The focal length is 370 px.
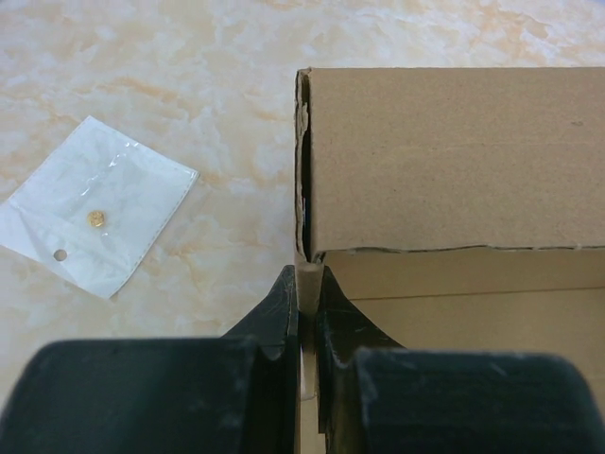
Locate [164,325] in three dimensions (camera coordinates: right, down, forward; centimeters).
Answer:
(-9.2, 6.3, 23.6)

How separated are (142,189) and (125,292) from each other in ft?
0.24

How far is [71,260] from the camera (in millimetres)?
240

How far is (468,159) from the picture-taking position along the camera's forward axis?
0.277 feet

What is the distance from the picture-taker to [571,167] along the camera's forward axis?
84 millimetres

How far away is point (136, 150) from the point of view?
273mm

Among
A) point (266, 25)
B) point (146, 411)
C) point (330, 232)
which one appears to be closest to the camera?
point (146, 411)

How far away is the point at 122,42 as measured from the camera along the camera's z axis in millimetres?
311

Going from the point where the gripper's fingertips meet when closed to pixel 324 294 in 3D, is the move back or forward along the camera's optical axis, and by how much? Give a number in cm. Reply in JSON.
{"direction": "back", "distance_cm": 4.1}

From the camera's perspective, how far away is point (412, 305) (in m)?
0.24

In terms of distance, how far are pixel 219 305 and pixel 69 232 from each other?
113mm

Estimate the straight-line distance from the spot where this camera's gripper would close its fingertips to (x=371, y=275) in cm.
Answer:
7.1

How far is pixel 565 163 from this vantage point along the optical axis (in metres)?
0.08

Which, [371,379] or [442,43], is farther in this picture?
[442,43]

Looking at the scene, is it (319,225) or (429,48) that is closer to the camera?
(319,225)

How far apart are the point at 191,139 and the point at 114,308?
0.14 meters

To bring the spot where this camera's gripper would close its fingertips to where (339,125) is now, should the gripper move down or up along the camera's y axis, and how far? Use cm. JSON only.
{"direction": "up", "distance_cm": 4.4}

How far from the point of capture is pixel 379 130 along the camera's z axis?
89 millimetres

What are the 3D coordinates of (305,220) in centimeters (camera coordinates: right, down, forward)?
(0.0, -0.1, 8.1)

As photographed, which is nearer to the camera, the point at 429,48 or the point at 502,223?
the point at 502,223

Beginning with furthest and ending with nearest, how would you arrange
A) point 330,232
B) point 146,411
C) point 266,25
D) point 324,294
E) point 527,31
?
point 527,31 → point 266,25 → point 324,294 → point 330,232 → point 146,411

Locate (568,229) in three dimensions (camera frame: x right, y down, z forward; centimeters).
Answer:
(5.4, 0.0, 7.6)

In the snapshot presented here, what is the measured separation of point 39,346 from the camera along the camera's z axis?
0.22m

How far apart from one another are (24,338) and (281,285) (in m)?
0.20

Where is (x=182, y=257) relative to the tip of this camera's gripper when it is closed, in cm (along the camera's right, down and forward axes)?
(-8.6, 0.1, 10.3)

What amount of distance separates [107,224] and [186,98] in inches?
4.71

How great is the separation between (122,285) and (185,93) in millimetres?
161
